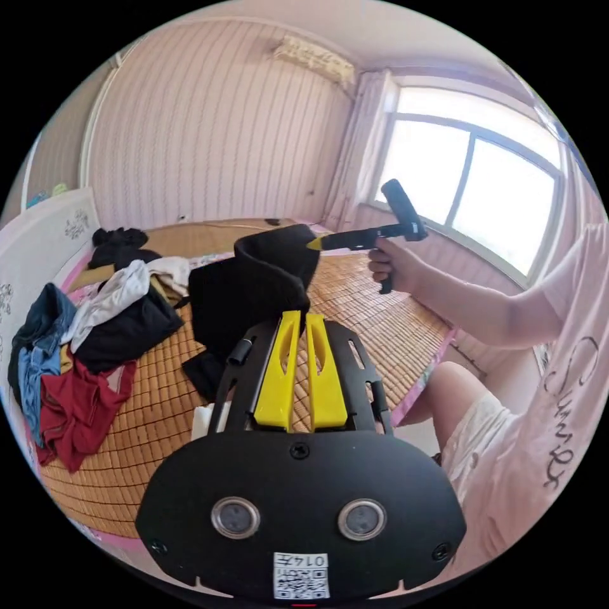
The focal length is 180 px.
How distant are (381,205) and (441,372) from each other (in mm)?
2177

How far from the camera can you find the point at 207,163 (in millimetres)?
1281

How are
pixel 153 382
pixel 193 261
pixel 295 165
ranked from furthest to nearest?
1. pixel 295 165
2. pixel 193 261
3. pixel 153 382

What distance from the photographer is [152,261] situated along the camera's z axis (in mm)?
581

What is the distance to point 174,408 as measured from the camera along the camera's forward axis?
1.069 feet

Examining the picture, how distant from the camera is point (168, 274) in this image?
1.861ft

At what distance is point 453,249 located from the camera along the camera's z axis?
57.14 inches

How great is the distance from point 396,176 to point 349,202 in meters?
0.74

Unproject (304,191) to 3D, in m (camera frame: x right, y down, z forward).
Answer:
(-0.023, -1.584, 2.062)

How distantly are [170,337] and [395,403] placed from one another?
739mm

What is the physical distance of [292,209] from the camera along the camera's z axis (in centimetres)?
213.9

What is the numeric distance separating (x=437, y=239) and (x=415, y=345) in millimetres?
1593

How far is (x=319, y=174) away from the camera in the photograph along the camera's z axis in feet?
6.54

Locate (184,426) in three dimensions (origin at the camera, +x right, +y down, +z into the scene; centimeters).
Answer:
(-28.2, 26.6, 30.4)

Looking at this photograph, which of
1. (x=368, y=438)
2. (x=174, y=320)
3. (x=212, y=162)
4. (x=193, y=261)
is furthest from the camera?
(x=212, y=162)

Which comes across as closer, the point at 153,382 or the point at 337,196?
the point at 153,382

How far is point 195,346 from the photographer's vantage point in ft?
1.58

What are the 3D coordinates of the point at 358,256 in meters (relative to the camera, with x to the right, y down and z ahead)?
(0.442, -0.460, 1.439)

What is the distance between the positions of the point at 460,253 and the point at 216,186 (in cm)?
266.9

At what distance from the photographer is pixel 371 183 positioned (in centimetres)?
198.4

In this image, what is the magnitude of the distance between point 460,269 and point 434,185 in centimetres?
105.3

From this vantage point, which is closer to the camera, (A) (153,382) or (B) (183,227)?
(A) (153,382)
